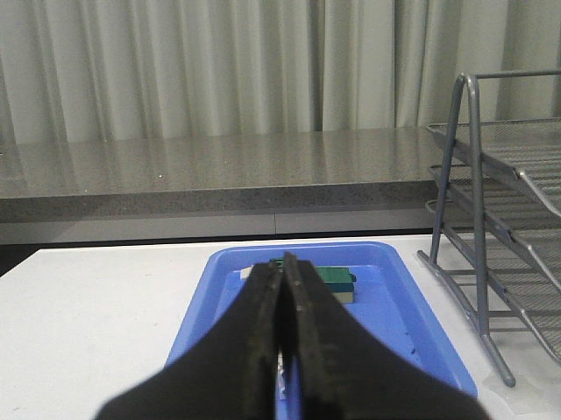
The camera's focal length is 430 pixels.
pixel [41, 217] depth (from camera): 74.7 centimetres
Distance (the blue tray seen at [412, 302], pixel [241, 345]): 43.7 centimetres
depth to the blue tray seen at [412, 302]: 47.4 centimetres
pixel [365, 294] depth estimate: 54.5 centimetres
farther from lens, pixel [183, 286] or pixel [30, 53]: Pixel [30, 53]
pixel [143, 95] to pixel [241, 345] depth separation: 121.3 centimetres
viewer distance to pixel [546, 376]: 39.6 centimetres
